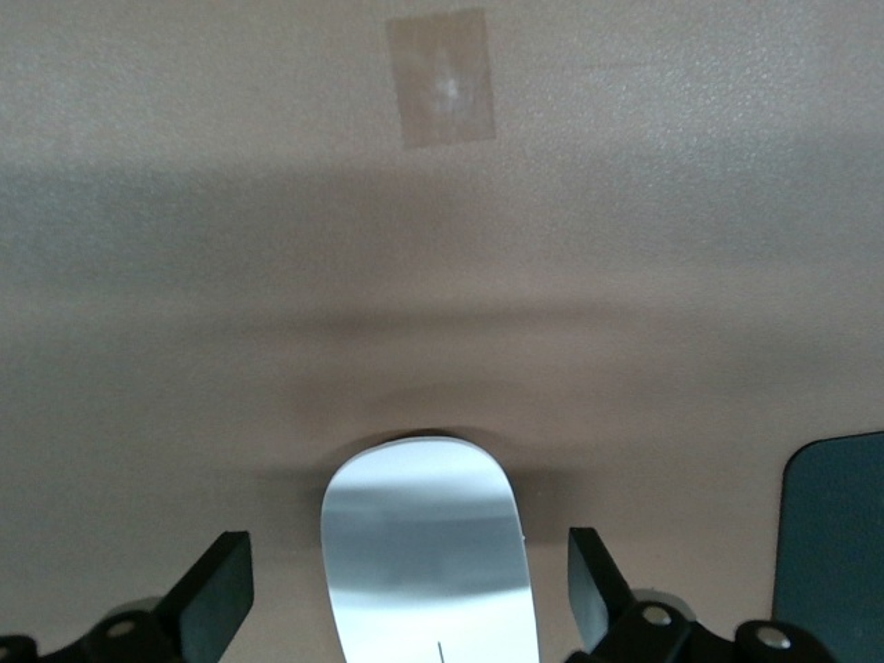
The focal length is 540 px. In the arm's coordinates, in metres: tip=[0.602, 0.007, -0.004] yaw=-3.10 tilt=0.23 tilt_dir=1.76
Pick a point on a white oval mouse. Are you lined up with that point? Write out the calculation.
White oval mouse: at (421, 528)
Going straight down, the gripper lands at: (412, 539)
Offset right in the picture ≈ 0.003 m
Offset up in the picture ≈ 0.007 m
Picture right, in the arm's axes = (cos(yaw), sin(yaw)) = (cos(-3.10), sin(-3.10)) = (-0.999, -0.042)
Picture up, in the arm's axes = (-sin(yaw), cos(yaw)) = (0.042, -0.999)
Move = offset right × picture right + offset up × picture up = 0.003 × (-0.999, -0.042) + 0.007 × (0.042, -0.999) = (-0.003, -0.007) m
Goal = tip + move = (0.602, 0.007) + (-0.003, -0.007) = (0.599, 0.000) m
Distance to move = √((-0.003)² + (-0.007)²) = 0.008 m
Lined up (within 0.02 m)? 0.008 < 0.02, so yes
